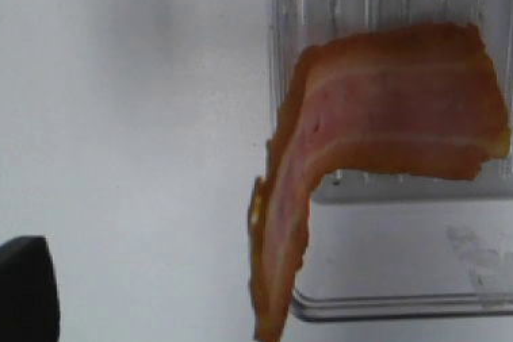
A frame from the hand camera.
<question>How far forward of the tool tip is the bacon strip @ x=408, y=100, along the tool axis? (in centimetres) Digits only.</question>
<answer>8.7</answer>
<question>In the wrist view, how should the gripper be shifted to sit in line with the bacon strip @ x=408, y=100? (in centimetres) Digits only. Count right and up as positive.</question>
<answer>[2.7, 0.2]</answer>
